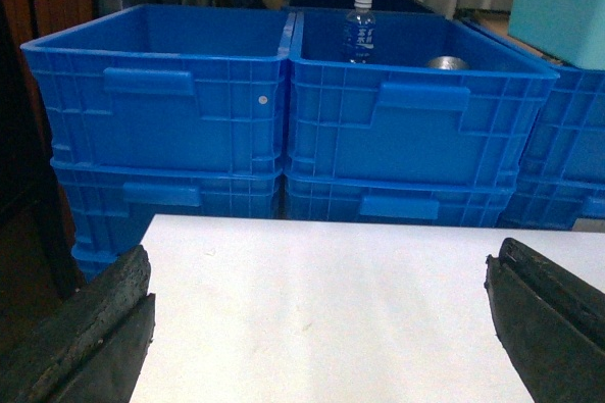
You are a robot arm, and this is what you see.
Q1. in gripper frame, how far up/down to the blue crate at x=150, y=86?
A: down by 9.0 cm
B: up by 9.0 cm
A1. A

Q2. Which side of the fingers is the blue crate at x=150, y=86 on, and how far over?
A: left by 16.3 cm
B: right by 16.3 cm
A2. A

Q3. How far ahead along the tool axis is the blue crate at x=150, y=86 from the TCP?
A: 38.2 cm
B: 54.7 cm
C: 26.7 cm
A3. A

